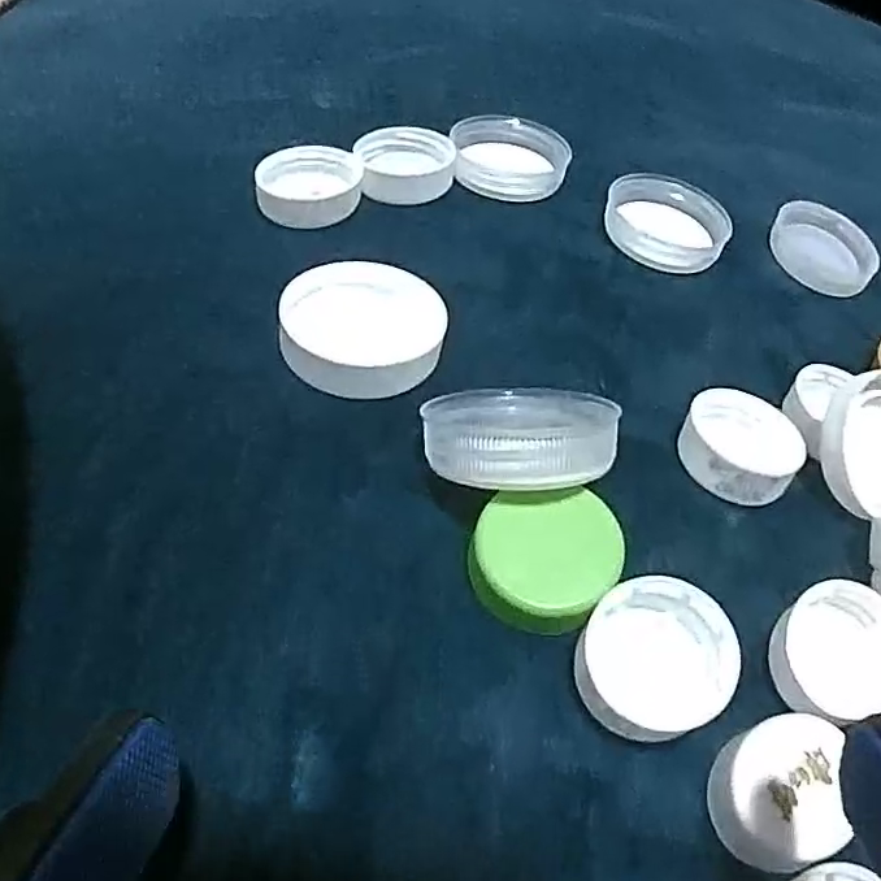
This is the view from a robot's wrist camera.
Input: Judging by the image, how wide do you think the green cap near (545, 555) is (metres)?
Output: Looks like 0.030 m.
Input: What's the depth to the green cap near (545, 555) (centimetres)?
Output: Estimated at 15.2 cm.
